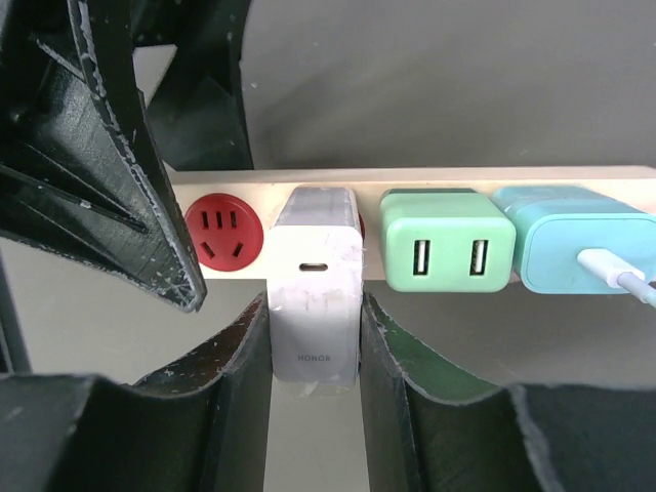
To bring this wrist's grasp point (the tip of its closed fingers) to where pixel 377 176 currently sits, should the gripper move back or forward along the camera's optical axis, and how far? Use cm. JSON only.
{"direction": "forward", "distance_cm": 2.1}

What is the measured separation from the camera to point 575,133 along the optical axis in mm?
206

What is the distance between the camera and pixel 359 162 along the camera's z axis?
23.3cm

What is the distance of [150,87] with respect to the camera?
257 millimetres

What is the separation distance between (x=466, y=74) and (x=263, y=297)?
17.2 centimetres

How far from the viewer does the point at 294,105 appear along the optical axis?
244 mm

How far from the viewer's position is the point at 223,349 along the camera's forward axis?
3.64 inches

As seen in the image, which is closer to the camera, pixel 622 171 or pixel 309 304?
pixel 309 304

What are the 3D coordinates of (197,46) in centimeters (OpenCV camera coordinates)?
(-5.9, -9.2, 18.1)

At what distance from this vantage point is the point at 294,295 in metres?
0.123

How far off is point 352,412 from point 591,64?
226 mm

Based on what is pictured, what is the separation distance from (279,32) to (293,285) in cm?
19.4

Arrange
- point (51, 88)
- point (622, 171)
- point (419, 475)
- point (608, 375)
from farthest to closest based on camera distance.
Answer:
point (608, 375)
point (622, 171)
point (51, 88)
point (419, 475)

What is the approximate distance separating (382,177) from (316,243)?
6.3cm

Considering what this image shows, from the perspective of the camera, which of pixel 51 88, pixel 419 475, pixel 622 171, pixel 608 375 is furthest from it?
pixel 608 375

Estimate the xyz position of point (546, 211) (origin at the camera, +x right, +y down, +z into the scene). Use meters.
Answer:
(0.071, -0.012, 0.129)

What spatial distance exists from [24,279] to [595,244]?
0.348m

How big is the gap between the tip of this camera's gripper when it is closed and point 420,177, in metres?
0.068

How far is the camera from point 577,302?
0.666ft

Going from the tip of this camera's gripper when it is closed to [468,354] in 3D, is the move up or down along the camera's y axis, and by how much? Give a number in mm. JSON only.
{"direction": "down", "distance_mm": 36}

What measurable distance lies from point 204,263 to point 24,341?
20.4 cm

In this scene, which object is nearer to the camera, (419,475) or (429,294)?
(419,475)

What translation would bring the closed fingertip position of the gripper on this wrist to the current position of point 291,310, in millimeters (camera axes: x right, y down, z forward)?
(-8, -1, -24)

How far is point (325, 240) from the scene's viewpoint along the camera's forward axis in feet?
0.389

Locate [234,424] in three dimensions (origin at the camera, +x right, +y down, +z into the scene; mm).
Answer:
(-18, 34, 77)

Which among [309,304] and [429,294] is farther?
[429,294]

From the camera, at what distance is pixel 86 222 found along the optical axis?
13.2cm
